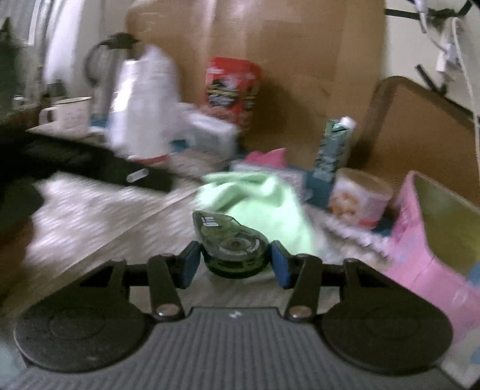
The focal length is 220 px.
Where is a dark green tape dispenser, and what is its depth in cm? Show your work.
Location: (231, 237)
Edges: (201, 243), (269, 244)
Apparent size = √((269 - 201)² + (244 - 243)²) = 68 px
True size ≈ 4.0 cm
Distance = focal length · true size / apparent size = 220 · 4.0 / 68 = 12.9 cm
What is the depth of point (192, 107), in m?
0.473
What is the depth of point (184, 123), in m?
0.377
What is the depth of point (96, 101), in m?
0.509
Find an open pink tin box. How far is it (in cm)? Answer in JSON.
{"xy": [420, 240], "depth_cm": 12.3}
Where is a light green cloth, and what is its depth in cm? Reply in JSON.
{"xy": [258, 198], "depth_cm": 22.4}
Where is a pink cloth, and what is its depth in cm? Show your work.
Location: (267, 156)
Edges: (245, 157), (284, 157)
Apparent size = 284 - 245 = 39 px
True size ≈ 5.3 cm
Distance = focal length · true size / apparent size = 220 · 5.3 / 39 = 29.9 cm
